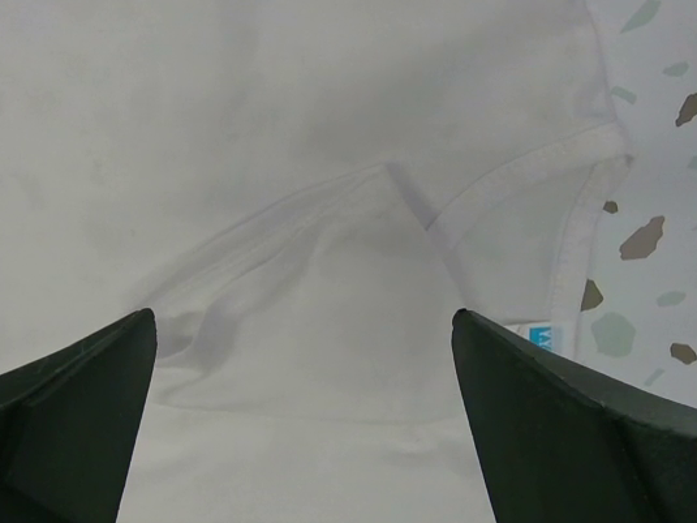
required lateral move for the fabric located at (x=98, y=103): Left
the fabric located at (x=98, y=103) ahead of fingertips along the gripper's pointing direction: 4.6 inches
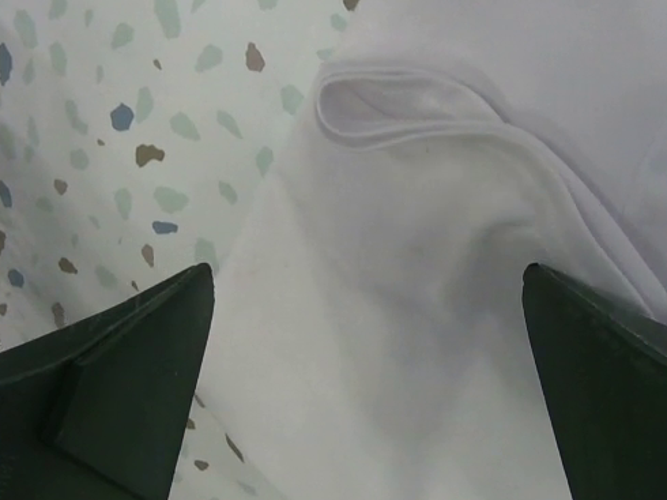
required lateral move for the white cloth located at (x=556, y=87): Right
the white cloth located at (x=556, y=87) ahead of fingertips along the gripper's pointing direction: 1.6 inches
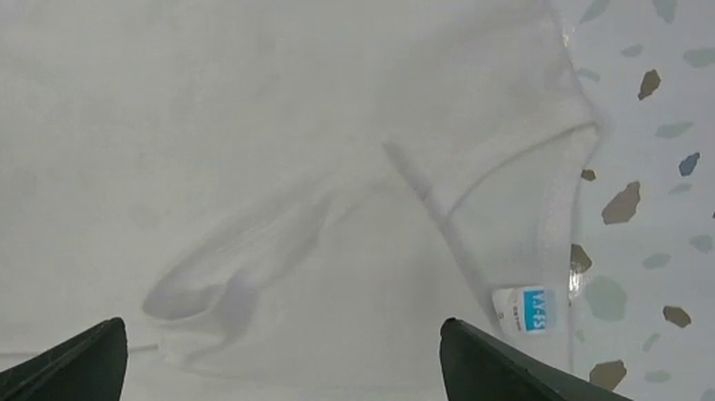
required lateral move for the white cloth located at (x=345, y=105): Right
the white cloth located at (x=345, y=105) ahead of fingertips along the gripper's pointing direction: 6.0 inches
